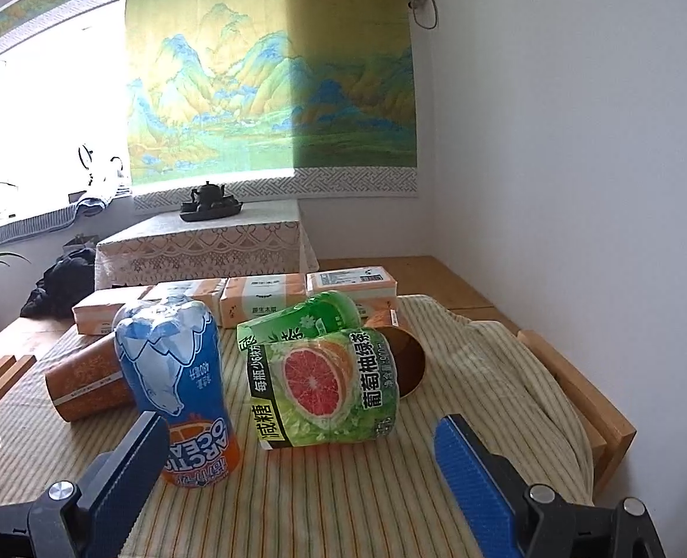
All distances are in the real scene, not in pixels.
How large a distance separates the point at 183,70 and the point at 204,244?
108.5 centimetres

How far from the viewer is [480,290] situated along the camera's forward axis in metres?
1.458

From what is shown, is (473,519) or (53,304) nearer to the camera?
(473,519)

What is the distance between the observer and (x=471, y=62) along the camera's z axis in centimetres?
125.5

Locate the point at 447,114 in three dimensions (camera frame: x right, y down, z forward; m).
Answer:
(0.514, -0.793, 1.569)

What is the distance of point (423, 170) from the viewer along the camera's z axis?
1.824 m

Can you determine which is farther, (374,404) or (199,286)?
(199,286)

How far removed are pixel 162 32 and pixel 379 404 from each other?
2.025 metres

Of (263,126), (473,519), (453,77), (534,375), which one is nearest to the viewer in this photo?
(473,519)

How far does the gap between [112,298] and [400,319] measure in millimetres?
393

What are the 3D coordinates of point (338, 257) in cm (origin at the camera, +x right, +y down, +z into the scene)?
(-2.5, -11.2, 191.8)

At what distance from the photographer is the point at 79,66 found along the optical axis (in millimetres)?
1513

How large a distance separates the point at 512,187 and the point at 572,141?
35.2 centimetres

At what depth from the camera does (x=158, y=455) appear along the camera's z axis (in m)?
0.085

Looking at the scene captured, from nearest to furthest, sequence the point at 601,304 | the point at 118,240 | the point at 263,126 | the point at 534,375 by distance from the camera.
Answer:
the point at 534,375
the point at 601,304
the point at 118,240
the point at 263,126

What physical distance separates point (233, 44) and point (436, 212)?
1359 mm

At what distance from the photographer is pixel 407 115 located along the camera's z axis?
5.636ft

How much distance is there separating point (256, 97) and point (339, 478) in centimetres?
176.6

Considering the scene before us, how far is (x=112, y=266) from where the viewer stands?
107.7 centimetres

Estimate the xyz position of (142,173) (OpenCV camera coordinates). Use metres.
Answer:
(-1.021, -0.578, 1.620)

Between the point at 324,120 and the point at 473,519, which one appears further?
the point at 324,120

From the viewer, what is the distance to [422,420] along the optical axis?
28.6cm

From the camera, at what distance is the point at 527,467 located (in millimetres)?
220
